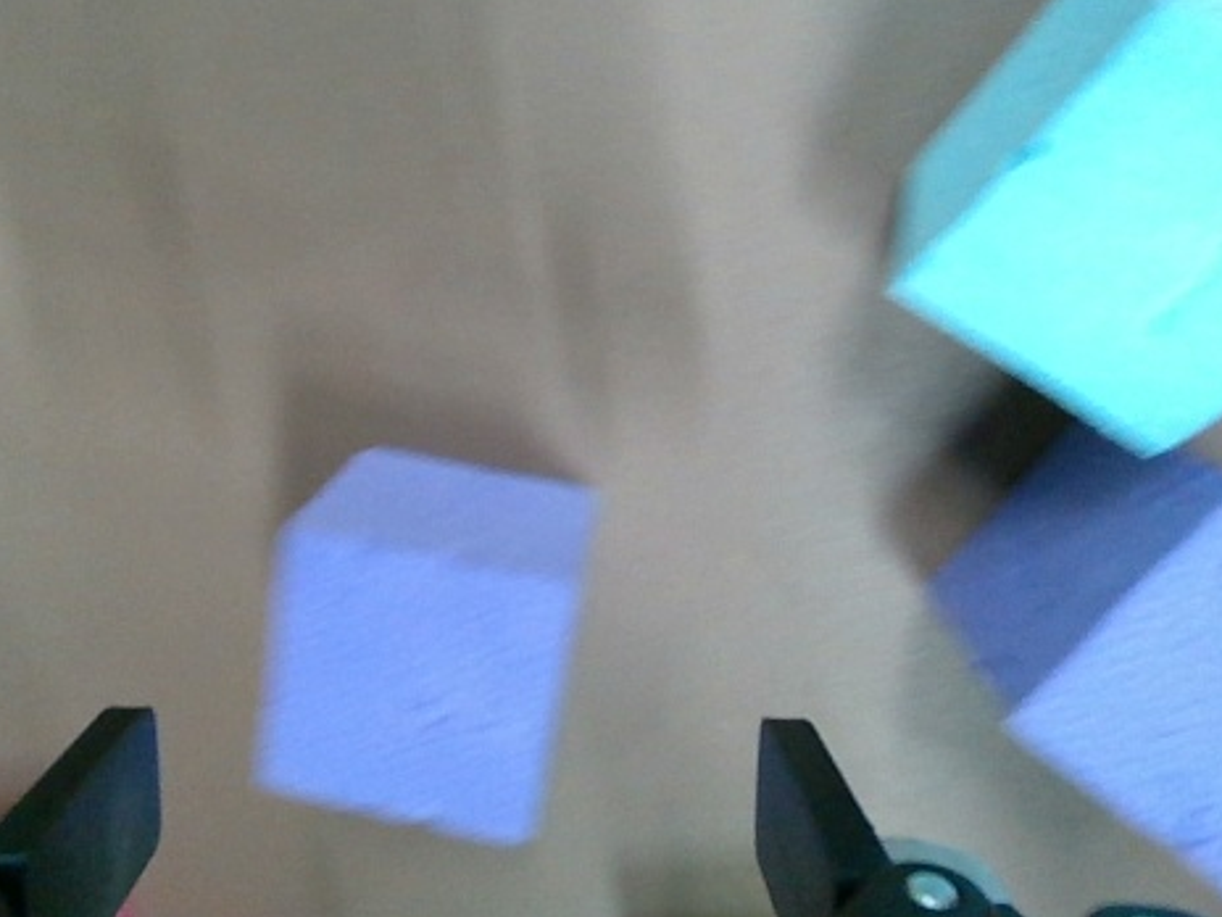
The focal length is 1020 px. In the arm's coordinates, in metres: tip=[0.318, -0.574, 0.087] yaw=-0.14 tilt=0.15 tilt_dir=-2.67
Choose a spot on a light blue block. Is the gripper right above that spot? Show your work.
Light blue block: at (1128, 225)
Going straight down, the gripper lands at: (495, 667)
Gap right in the image ≈ 0.109 m
Gap up in the image ≈ 0.084 m
Image right, in the arm's axes = (cos(yaw), sin(yaw)) = (cos(-0.14), sin(-0.14)) = (0.990, -0.140)
Image up, in the arm's axes = (-sin(yaw), cos(yaw)) = (0.140, 0.990)
Move = gap right * image right + gap up * image up = 0.109 * (0.990, -0.140) + 0.084 * (0.140, 0.990) = (0.120, 0.068) m
New position = tip + move = (0.318, -0.574) + (0.120, 0.068) = (0.438, -0.506) m
Length of the move = sqrt(0.120^2 + 0.068^2) = 0.138 m
Lined up (within 0.02 m)? 0.138 >= 0.02, so no
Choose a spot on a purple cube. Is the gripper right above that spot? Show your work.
Purple cube: at (1157, 615)
Going straight down, the gripper lands at: (495, 667)
Gap right in the image ≈ 0.121 m
Gap up in the image ≈ 0.015 m
Image right, in the arm's axes = (cos(yaw), sin(yaw)) = (cos(-0.14), sin(-0.14)) = (0.990, -0.140)
Image up, in the arm's axes = (-sin(yaw), cos(yaw)) = (0.140, 0.990)
Move = gap right * image right + gap up * image up = 0.121 * (0.990, -0.140) + 0.015 * (0.140, 0.990) = (0.122, -0.002) m
New position = tip + move = (0.318, -0.574) + (0.122, -0.002) = (0.440, -0.576) m
Length of the move = sqrt(0.122^2 + (-0.002)^2) = 0.122 m
Lined up (within 0.02 m)? 0.122 >= 0.02, so no
